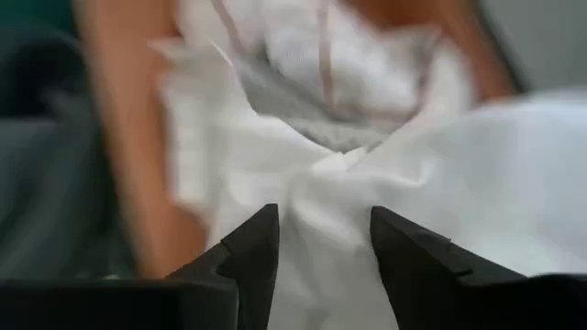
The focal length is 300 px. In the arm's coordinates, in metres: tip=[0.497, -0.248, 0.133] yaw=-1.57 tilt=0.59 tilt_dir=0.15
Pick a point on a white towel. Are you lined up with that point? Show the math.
White towel: at (323, 215)
Going straight down, the gripper lands at: (326, 217)
Error right in the image ≈ -0.001 m
Error up in the image ≈ 0.000 m
Image right, in the arm's axes = (cos(yaw), sin(yaw)) = (cos(-1.57), sin(-1.57)) = (0.001, -1.000)
Image up, in the arm's axes = (-sin(yaw), cos(yaw)) = (1.000, 0.001)
Move = error right × image right + error up × image up = -0.001 × (0.001, -1.000) + 0.000 × (1.000, 0.001) = (0.000, 0.001) m
Target = tip + move = (0.497, -0.248) + (0.000, 0.001) = (0.497, -0.247) m
Distance to move = √(0.000² + 0.001²) = 0.001 m
Lined up (within 0.02 m)? 0.001 < 0.02, so yes
